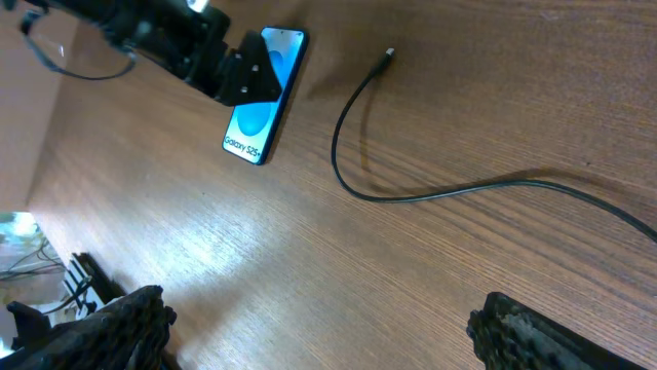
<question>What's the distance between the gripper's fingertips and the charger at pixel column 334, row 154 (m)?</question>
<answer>0.231</answer>
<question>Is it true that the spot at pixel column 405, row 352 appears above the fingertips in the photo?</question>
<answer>no</answer>
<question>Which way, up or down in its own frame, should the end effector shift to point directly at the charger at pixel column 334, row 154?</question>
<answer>down</answer>
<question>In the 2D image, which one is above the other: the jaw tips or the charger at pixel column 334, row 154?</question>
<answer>the charger at pixel column 334, row 154</answer>
